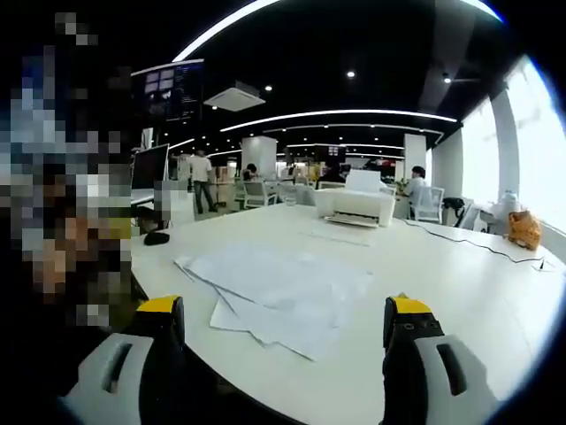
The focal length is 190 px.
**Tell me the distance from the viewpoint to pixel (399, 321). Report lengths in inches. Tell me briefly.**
Pixel (399, 321) sits 2.8 in from the camera.

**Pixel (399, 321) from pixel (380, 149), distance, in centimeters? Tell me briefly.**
The vector from pixel (399, 321) to pixel (380, 149) has a length of 615.9 cm.

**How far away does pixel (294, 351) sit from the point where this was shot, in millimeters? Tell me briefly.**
Along the camera's viewing axis, pixel (294, 351) is 196 mm out.

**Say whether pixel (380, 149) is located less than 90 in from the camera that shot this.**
No.

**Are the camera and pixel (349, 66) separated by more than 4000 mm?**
No.

